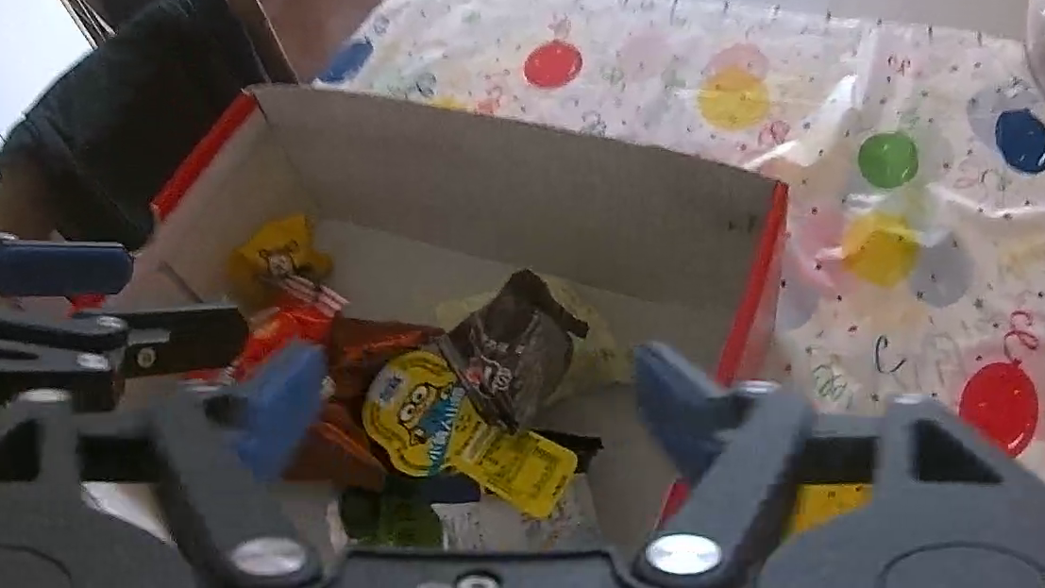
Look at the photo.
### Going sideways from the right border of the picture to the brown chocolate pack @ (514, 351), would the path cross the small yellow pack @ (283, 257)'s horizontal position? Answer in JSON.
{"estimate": "no"}

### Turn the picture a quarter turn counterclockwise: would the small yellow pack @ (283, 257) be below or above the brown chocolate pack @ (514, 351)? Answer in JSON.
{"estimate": "below"}

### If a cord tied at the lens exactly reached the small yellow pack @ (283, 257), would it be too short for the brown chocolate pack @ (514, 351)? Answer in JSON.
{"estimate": "no"}

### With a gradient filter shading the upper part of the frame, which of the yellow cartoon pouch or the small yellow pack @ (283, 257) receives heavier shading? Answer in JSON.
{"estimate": "the small yellow pack"}

